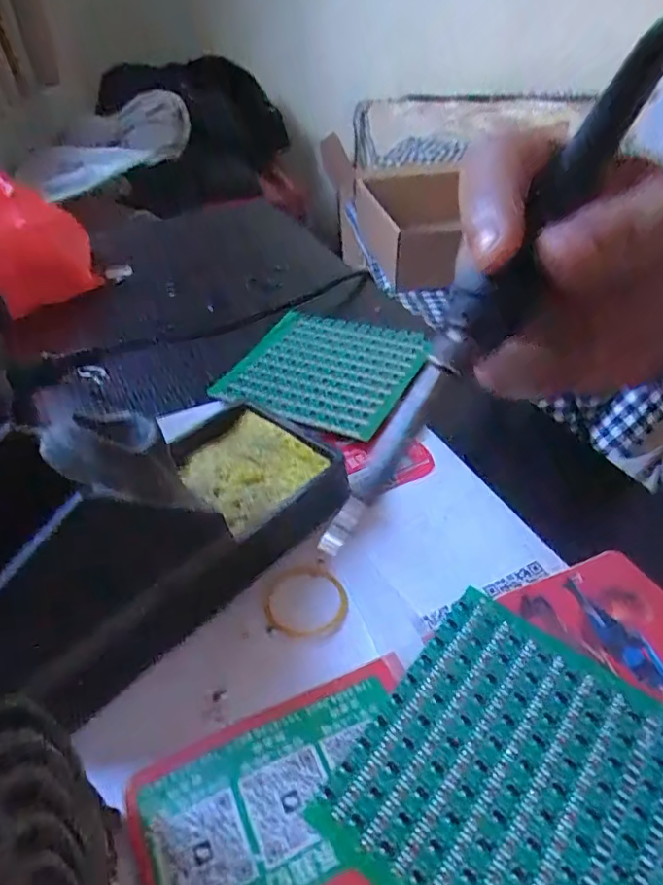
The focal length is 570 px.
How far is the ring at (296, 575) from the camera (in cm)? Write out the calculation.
Edges: (263, 601), (348, 601)
True span ≈ 3.3 cm
Apparent span = 348 − 263 = 85 px
Distance = focal length × true span / apparent span = 570 × 3.3 / 85 = 22.1 cm
